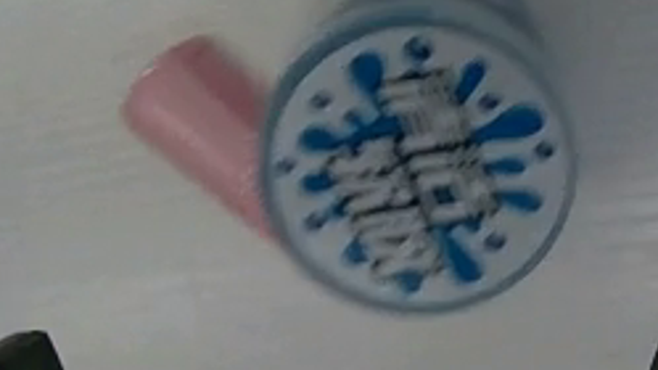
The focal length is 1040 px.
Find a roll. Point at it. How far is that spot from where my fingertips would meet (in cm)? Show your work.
Where the fingertips would meet: at (346, 363), depth ≈ 14.9 cm
Roll: at (421, 159), depth ≈ 20.3 cm
Ahead = object depth − fingertip depth = 20.3 − 14.9 = 5.4 cm
Right of the fingertips ≈ 1.2 cm
Down from the fingertips ≈ -3.3 cm
Straight-line distance = √(ahead² + right² + down²) = √(5.4² + 1.2² + (-3.3)²) = 6.4 cm
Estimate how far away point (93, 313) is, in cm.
29.9
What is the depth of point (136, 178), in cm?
28.2
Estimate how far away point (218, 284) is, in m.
0.294
